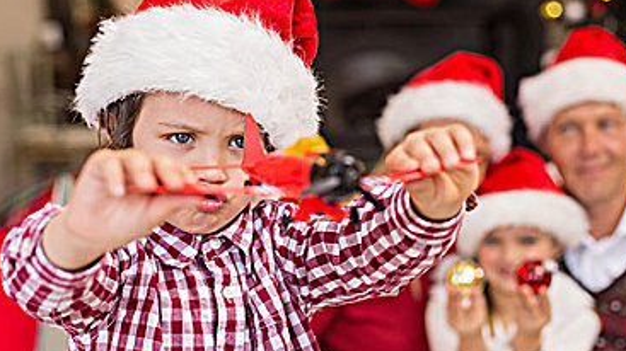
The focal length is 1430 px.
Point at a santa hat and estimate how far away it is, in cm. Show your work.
Pixel: (212, 55)
Edges: (91, 48), (313, 60)
Size in the image = √((313 − 91)² + (60 − 48)²) = 222 px
Physical size ≈ 23.1 cm
Depth = focal length × physical size / size in the image = 1430 × 23.1 / 222 = 148.8 cm
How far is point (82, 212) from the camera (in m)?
1.328
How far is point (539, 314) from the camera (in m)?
1.917
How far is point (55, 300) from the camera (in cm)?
138.0
